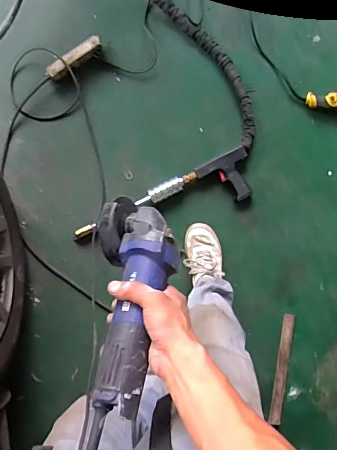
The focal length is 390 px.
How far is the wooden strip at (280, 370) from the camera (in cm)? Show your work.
Edges: (289, 314), (273, 426)
Physical size: about 34.8 cm
Apparent size = sqrt((289 - 273)^2 + (426 - 314)^2) = 113 px
Distance = focal length * physical size / apparent size = 390 * 34.8 / 113 = 120.1 cm
